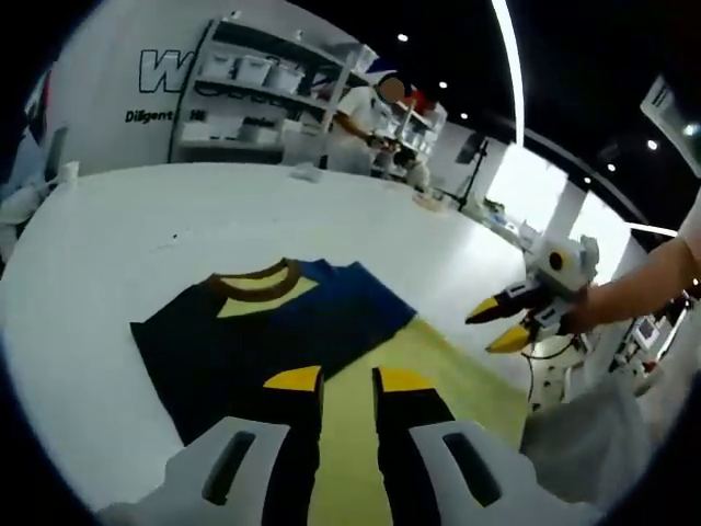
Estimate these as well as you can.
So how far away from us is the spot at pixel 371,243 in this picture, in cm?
55.0 cm
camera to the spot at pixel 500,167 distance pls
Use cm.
444.6 cm
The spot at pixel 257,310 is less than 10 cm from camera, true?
No
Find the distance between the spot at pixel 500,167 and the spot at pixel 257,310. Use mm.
5995 mm
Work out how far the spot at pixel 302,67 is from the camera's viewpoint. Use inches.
80.4 in
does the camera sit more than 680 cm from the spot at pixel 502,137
No
